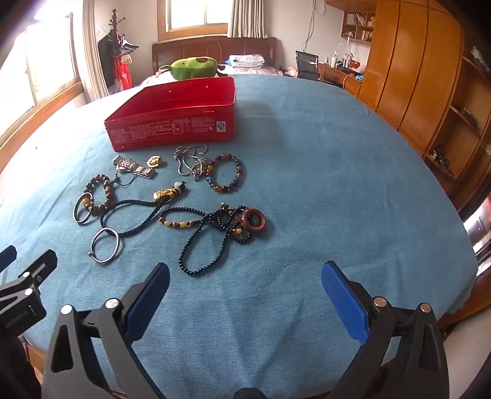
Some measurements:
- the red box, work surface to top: 68 millimetres
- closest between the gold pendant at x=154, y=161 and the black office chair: the gold pendant
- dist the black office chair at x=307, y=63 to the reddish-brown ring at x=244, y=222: 2418 millimetres
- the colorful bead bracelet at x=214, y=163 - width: 50 millimetres
